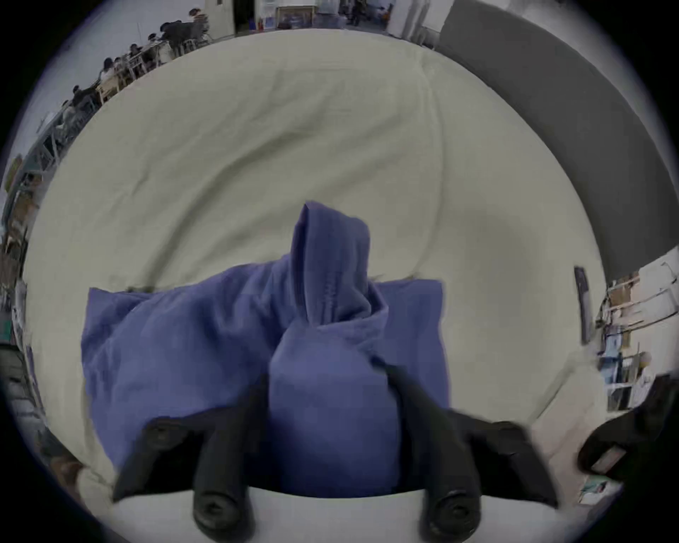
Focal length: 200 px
For this image, determine the depth of pixel (210, 129). I need it in m.

0.156 m

how far away is pixel (281, 134) from the camera in this shot
I need it in m.

0.159 m

Distance between pixel (494, 200) and pixel (363, 125) please
I need it in m.

0.168 m

